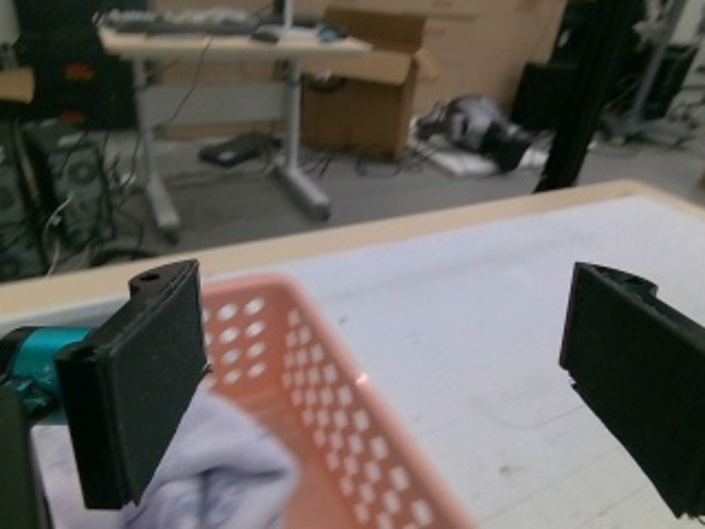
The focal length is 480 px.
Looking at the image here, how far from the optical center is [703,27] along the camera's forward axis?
3.15 m

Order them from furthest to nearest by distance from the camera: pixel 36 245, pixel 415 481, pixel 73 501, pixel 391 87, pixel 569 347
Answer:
1. pixel 391 87
2. pixel 36 245
3. pixel 73 501
4. pixel 415 481
5. pixel 569 347

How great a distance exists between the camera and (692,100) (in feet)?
12.85

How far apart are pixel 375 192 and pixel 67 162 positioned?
1.22 meters

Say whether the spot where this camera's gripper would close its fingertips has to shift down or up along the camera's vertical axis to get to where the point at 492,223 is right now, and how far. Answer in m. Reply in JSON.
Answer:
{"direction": "up", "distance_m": 0.054}

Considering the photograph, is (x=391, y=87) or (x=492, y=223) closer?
(x=492, y=223)

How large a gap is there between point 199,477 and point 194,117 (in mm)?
1861

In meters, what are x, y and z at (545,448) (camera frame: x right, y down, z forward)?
(0.117, 0.111, 0.292)

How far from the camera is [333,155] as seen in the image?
8.158ft

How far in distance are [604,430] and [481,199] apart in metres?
1.99

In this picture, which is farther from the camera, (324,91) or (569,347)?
(324,91)

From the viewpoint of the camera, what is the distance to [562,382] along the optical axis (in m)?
0.34

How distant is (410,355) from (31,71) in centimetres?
260.9

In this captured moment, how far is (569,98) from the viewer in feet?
4.68

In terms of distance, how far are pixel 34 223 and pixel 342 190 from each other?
1.20m

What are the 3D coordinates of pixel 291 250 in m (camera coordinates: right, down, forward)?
(-0.059, -0.014, 0.465)

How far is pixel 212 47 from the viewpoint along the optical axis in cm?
132.8

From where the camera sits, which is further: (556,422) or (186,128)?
(186,128)

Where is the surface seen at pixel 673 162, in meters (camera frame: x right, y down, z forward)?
(1.947, -0.624, 2.949)

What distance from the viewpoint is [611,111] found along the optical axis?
349.3cm

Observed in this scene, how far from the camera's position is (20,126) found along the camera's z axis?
4.944 ft

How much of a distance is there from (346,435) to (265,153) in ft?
7.34

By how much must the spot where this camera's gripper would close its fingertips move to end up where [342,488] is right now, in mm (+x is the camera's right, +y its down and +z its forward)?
(-11, 107, 130)

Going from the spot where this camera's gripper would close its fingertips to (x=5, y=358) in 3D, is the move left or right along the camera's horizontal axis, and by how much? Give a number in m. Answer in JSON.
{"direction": "left", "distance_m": 0.062}

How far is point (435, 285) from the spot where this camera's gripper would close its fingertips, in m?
0.32

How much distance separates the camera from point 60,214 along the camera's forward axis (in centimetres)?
145.7

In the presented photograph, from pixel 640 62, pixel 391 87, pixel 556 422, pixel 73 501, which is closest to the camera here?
pixel 73 501
